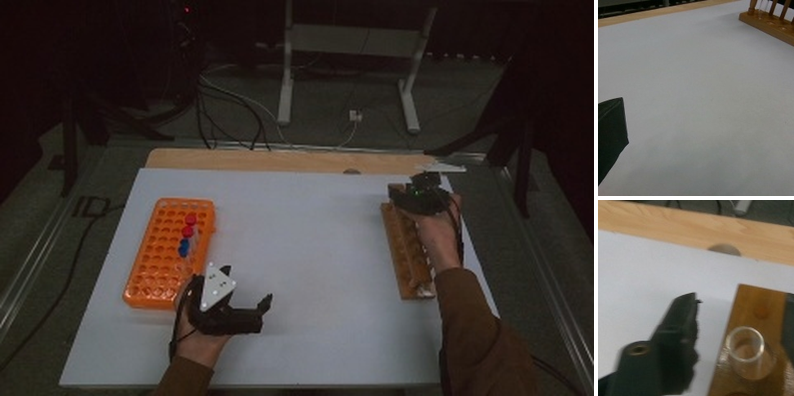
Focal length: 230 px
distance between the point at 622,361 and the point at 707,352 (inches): 5.8
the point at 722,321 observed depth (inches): 8.8
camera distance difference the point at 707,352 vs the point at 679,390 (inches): 5.1
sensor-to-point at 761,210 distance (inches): 52.5
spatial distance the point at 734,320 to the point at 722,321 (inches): 3.8
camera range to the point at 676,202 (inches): 58.0
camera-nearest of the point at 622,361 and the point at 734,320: point at 622,361
